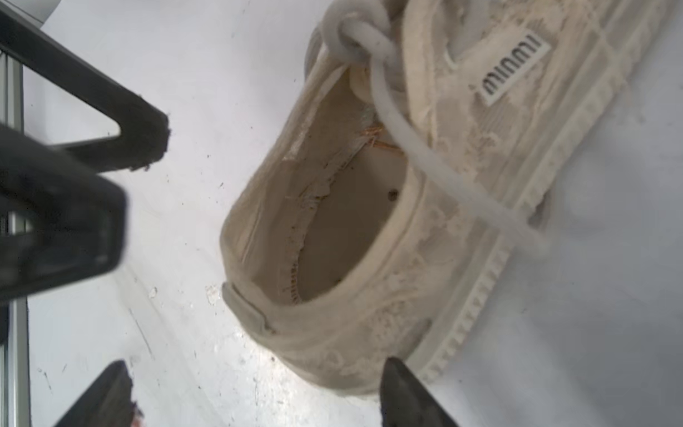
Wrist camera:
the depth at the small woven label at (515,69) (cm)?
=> 12.0 centimeters
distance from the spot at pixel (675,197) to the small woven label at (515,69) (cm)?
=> 7.5 centimeters
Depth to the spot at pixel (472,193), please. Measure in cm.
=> 10.8 centimeters
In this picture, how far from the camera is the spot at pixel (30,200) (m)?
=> 0.053 meters
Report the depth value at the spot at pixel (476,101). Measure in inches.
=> 4.4 inches
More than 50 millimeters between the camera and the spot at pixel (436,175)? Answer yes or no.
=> yes
